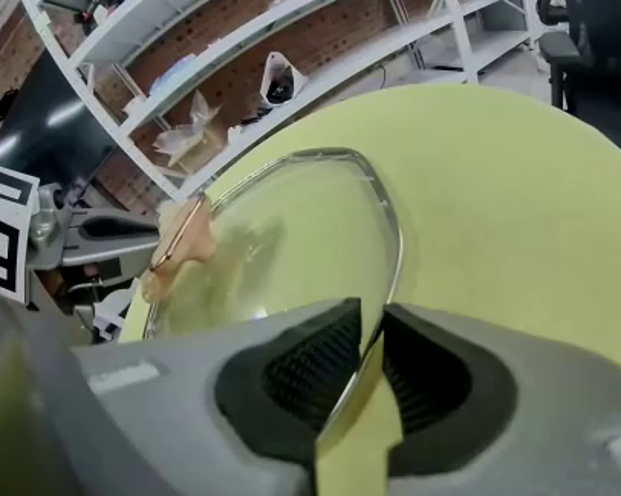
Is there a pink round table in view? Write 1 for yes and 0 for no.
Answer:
0
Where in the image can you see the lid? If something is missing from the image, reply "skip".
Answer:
(279, 238)
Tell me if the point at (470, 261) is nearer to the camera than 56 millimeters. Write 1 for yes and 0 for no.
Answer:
0
